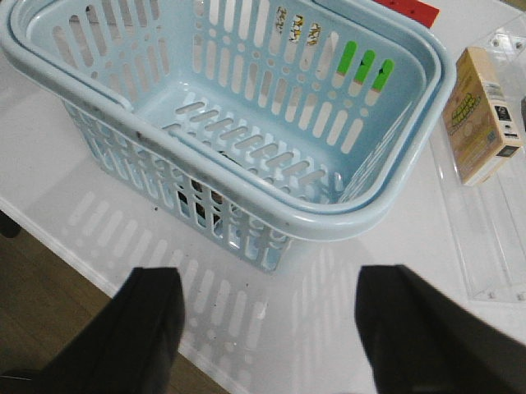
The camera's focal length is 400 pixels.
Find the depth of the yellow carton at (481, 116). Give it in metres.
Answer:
0.462
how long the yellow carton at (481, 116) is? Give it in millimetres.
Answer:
157
